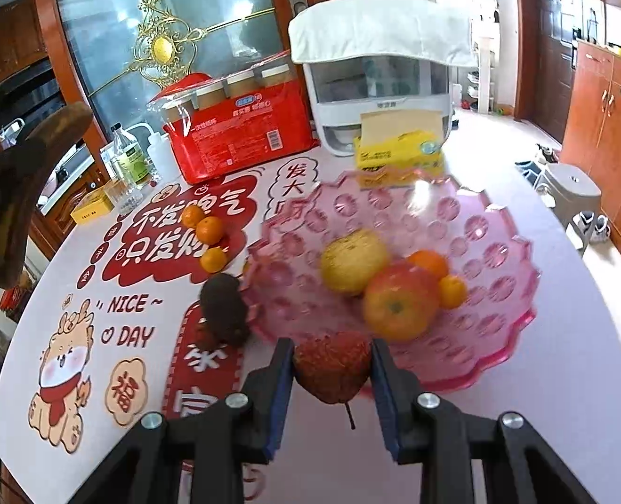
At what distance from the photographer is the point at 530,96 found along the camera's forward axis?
200.2 cm

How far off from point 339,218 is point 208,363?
227 mm

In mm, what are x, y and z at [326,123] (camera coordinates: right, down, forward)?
(26, -228, 474)

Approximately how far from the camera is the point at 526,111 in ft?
7.01

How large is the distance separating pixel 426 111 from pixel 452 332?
350 mm

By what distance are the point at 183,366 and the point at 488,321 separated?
31.7 centimetres

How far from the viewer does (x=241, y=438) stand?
0.07m

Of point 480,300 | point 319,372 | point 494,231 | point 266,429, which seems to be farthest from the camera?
point 494,231

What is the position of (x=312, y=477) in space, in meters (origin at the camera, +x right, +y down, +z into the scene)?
(-0.002, 0.186, 0.185)

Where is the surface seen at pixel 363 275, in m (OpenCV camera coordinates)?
(0.048, 0.021, 0.260)

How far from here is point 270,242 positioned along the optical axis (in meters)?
0.30

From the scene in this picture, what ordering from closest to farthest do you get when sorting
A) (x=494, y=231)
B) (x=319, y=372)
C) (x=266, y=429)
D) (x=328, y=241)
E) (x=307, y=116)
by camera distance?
(x=266, y=429) < (x=319, y=372) < (x=494, y=231) < (x=328, y=241) < (x=307, y=116)

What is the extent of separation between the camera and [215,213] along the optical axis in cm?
48.9

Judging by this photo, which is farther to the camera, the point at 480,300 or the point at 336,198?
the point at 336,198

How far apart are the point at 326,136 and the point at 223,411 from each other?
50.3 centimetres

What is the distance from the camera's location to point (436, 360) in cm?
19.4

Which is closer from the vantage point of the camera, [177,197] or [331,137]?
[331,137]

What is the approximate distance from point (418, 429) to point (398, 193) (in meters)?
0.31

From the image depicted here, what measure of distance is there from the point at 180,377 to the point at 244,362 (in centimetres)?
8.3

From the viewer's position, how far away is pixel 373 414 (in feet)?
0.70

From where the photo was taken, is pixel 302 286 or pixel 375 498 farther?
pixel 302 286

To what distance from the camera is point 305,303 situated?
0.917 ft

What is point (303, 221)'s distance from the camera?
0.33 m
